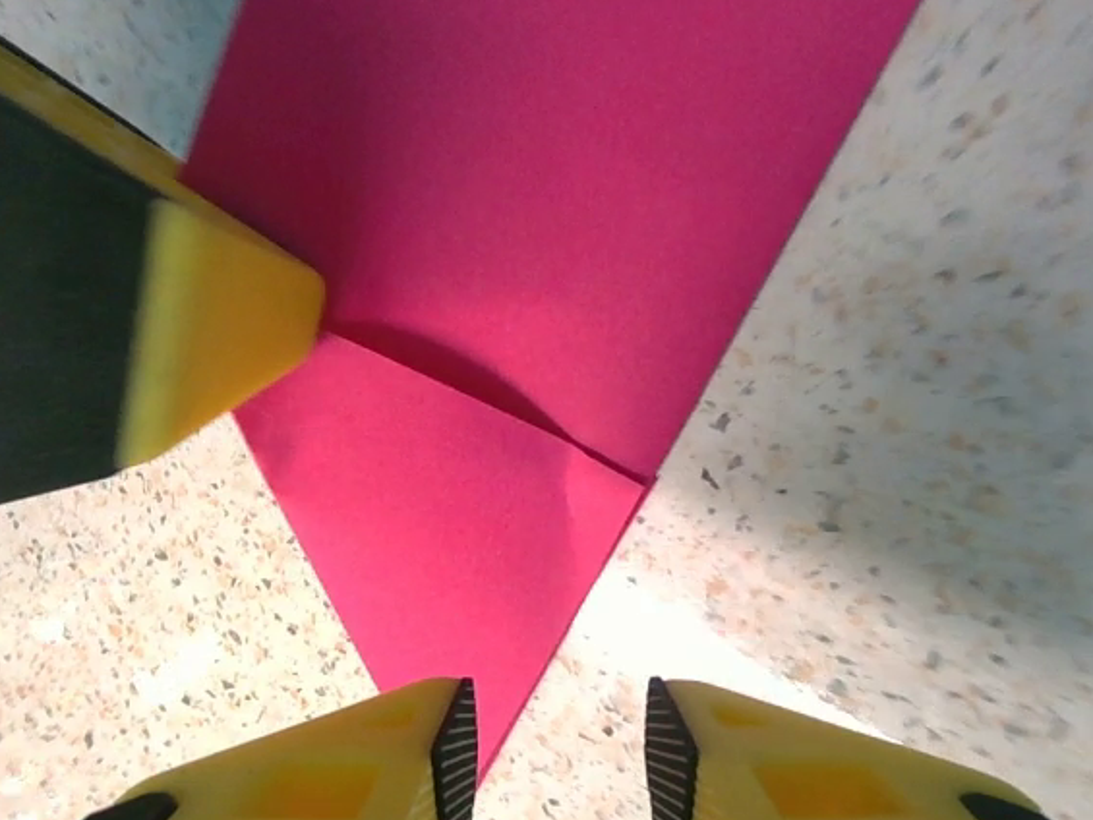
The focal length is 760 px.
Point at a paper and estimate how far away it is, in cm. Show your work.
Location: (544, 171)
Opposite edges: (216, 87), (714, 365)
Apparent size = √((714 − 216)² + (365 − 87)²) = 570 px
Physical size ≈ 9.8 cm
Depth = focal length × physical size / apparent size = 760 × 9.8 / 570 = 13.1 cm
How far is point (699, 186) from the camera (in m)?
0.12
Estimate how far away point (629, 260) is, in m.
0.13
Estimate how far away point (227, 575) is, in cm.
18.7
